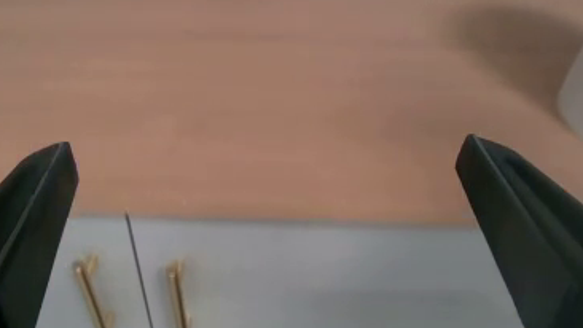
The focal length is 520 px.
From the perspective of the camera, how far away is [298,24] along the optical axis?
62.1 centimetres

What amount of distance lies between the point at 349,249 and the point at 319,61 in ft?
0.72

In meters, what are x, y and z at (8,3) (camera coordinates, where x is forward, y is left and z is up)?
(0.626, 0.359, 0.204)

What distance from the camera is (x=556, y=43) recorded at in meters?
0.62

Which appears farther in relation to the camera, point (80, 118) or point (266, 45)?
point (266, 45)

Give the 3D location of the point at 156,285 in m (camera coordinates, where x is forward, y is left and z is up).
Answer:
(0.472, 0.126, -0.114)

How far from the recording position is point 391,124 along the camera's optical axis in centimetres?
48.3

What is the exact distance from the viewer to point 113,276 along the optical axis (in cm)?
45.8

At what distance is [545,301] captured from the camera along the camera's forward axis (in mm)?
102

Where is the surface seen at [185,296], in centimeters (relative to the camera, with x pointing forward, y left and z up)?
(48.9, 10.3, -12.9)

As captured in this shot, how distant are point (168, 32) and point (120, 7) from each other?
0.313 feet

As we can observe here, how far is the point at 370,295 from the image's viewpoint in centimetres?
49.3

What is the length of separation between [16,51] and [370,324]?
0.48 meters

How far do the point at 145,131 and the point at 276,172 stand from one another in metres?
0.12

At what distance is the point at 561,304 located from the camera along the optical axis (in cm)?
9.7

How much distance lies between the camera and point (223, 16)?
0.63 metres

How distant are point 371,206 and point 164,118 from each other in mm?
201

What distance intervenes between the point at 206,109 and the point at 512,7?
444mm

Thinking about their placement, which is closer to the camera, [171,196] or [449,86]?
[171,196]

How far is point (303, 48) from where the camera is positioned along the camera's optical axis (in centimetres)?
57.8

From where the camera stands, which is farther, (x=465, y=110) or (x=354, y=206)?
(x=465, y=110)
